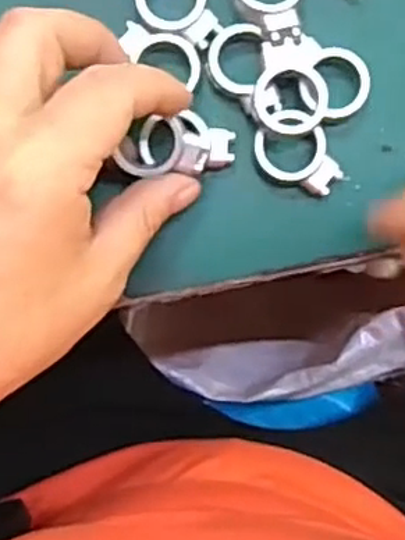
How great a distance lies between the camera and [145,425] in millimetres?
587

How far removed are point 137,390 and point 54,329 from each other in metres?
0.347

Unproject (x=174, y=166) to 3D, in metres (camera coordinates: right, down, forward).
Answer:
(-0.010, -0.036, 0.284)

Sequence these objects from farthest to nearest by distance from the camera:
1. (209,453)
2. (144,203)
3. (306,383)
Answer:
(306,383) → (209,453) → (144,203)

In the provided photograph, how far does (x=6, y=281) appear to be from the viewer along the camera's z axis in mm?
229

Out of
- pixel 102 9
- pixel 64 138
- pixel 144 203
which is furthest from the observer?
pixel 102 9

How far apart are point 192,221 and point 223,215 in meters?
0.012

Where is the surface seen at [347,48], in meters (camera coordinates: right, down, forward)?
(0.054, -0.083, 0.305)

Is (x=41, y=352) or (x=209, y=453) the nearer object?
(x=41, y=352)

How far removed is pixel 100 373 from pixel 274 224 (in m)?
0.298

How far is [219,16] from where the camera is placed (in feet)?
0.986

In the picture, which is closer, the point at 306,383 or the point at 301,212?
the point at 301,212

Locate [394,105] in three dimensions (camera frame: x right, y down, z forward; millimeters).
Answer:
(72, -62, 306)

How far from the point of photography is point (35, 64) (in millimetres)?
243

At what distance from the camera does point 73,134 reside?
0.752 feet

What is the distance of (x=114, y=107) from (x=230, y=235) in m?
0.083

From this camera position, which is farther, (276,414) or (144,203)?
(276,414)

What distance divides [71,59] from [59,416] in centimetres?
35.6

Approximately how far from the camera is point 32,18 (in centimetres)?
24.5

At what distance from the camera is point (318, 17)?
11.98 inches

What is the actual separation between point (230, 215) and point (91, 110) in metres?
0.087

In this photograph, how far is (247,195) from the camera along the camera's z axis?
306 mm

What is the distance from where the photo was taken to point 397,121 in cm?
30.6
